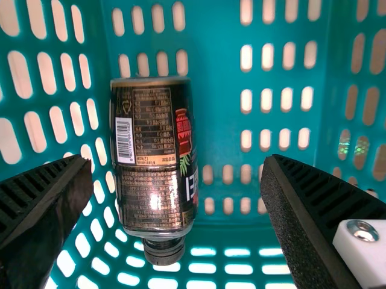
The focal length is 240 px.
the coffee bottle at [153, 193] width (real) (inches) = 2.5
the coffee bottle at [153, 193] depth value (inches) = 6.9
